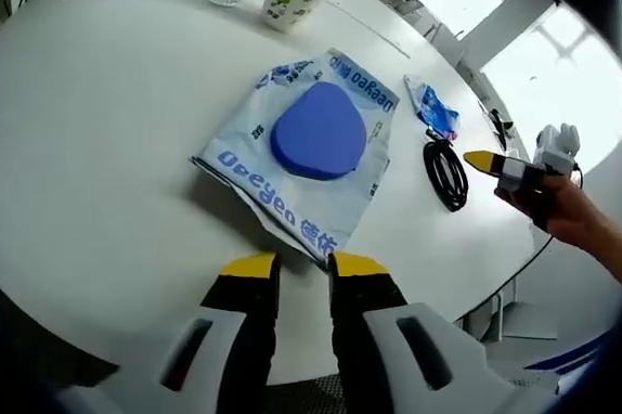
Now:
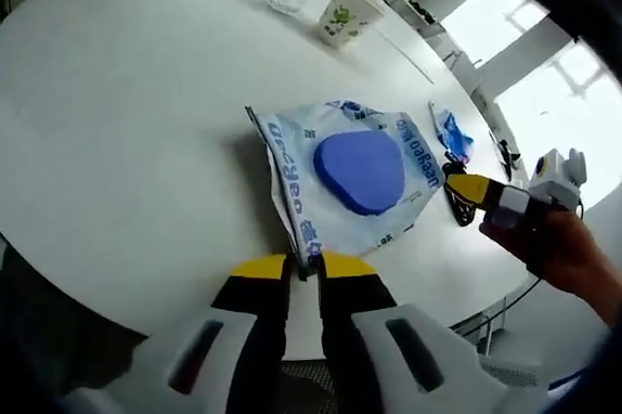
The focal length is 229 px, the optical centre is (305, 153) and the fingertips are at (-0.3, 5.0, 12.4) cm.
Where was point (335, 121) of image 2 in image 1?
[274, 99]
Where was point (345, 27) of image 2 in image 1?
[288, 7]
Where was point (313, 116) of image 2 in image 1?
[251, 111]
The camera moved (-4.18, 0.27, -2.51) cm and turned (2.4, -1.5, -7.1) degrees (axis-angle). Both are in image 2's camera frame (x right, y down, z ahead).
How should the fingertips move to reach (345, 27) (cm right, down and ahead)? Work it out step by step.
Match in image 1: (288, 7)
Lens distortion: too large to triangulate
Estimated depth ~ 25.1 cm
Right of the camera ~ 4.9 cm
Down from the camera ~ -15.6 cm
Offset = (right, down, depth) - fingertips = (4.9, -15.6, 25.1) - (-0.3, 5.0, 12.4) = (5.2, -20.6, 12.7) cm
If I closed now, would that point be between the fingertips? no
